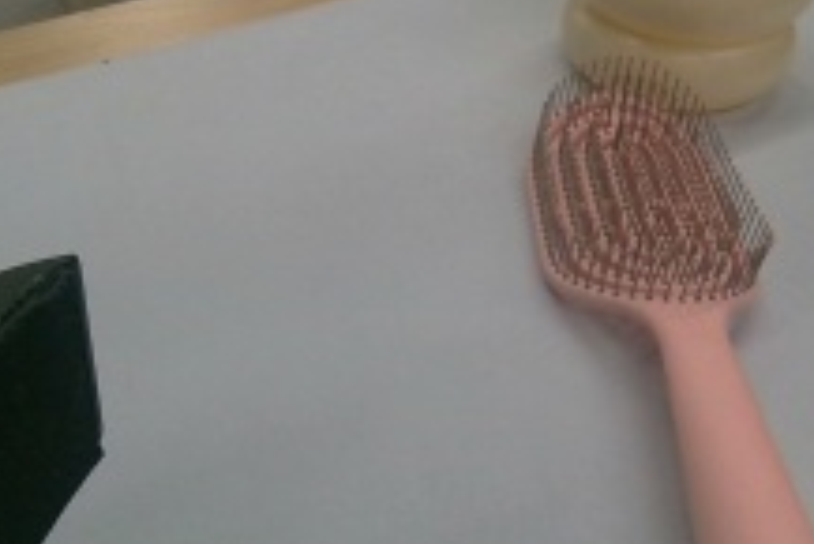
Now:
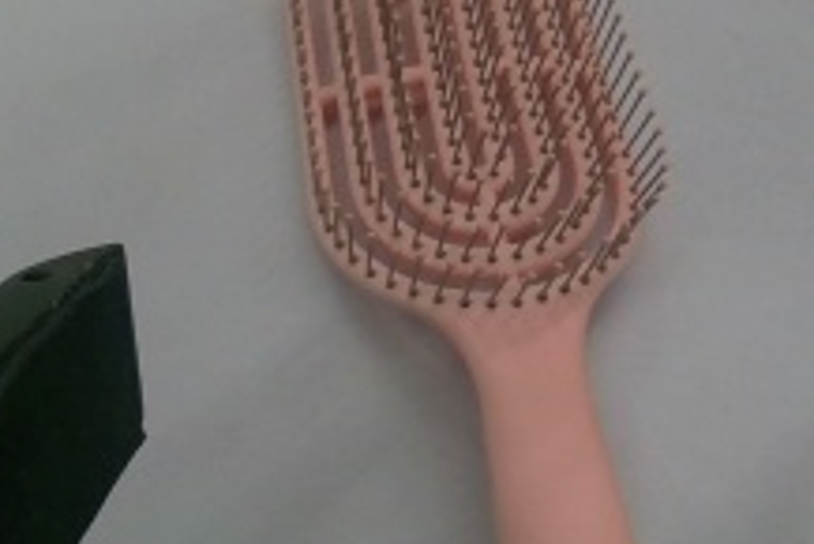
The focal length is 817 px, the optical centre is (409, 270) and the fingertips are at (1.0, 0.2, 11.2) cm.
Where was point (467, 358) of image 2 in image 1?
[649, 326]
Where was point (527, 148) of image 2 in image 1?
[680, 240]
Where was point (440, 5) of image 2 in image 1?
[626, 172]
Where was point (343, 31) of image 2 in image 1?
[565, 181]
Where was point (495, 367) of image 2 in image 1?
[669, 327]
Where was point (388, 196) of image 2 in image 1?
[593, 254]
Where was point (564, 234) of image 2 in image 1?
[707, 277]
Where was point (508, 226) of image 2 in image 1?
[671, 272]
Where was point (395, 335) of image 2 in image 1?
[598, 341]
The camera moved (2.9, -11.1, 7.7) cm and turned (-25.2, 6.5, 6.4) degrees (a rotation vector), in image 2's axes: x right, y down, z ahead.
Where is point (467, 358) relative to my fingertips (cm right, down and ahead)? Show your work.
Same point in image 1: (649, 326)
Lens distortion: small
Corrected for the turn = (649, 326) rotated by (25.2, -6.5, -6.4) degrees = (548, -69)
Disparity in y = -69 - 358 = -427 px
Pixels from centre = -69 - 270 = -339 px
Depth = (focal length * move down - pixels from centre * move ahead) / disparity = (817 * (-11.1) - (-339) * 7.7) / (-427) = (-9068.7 - (-2610.3)) / (-427) = -6458.4 / (-427) = 15.1 cm
Right of the camera = (x - centre x) * depth / focal length = (467 - 409) * 15.1 / 817 = 1.1 cm
Down from the camera = (y - centre y) * depth / focal length = (358 - 270) * 15.1 / 817 = 1.6 cm
Offset = (right, down, depth) - fingertips = (1.1, 1.6, 15.1) - (1.0, 0.2, 11.2) = (0.1, 1.4, 3.9) cm
Between the fingers? no
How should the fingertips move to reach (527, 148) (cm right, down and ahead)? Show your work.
Same point in image 1: (680, 240)
Lens distortion: small
Corrected for the turn = (680, 240) rotated by (25.2, -6.5, -6.4) degrees = (580, -173)
Disparity in y = -173 - 148 = -321 px
Pixels from centre = -173 - 270 = -443 px
Depth = (focal length * move down - pixels from centre * move ahead) / disparity = (817 * (-11.1) - (-443) * 7.7) / (-321) = (-9068.7 - (-3411.1)) / (-321) = -5657.6 / (-321) = 17.6 cm
Right of the camera = (x - centre x) * depth / focal length = (527 - 409) * 17.6 / 817 = 2.5 cm
Down from the camera = (y - centre y) * depth / focal length = (148 - 270) * 17.6 / 817 = -2.6 cm
Offset = (right, down, depth) - fingertips = (2.5, -2.6, 17.6) - (1.0, 0.2, 11.2) = (1.5, -2.8, 6.4) cm
Between the fingers? no
